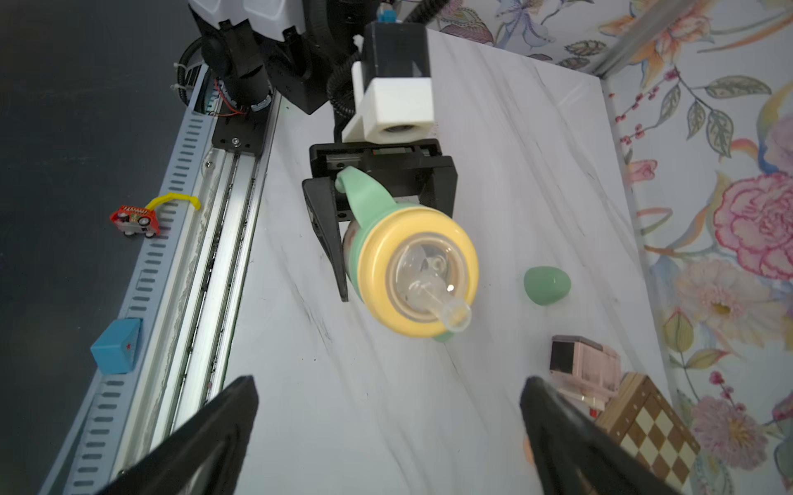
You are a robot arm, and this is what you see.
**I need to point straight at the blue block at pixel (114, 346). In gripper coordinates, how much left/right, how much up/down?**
left by 297 millimeters and down by 145 millimeters

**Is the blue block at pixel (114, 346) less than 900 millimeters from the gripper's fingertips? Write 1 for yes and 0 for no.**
1

